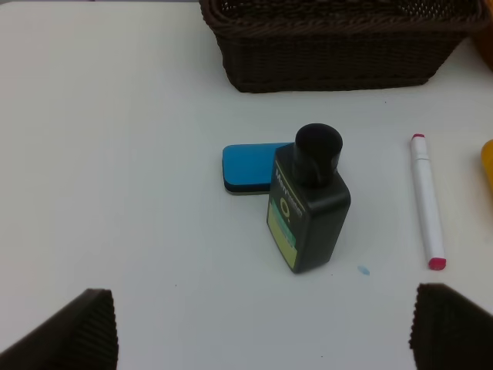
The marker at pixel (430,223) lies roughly 33.7 centimeters from the fingertips.
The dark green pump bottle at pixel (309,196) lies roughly 20.5 centimeters from the fingertips.
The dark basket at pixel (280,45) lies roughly 37.4 centimeters from the fingertips.
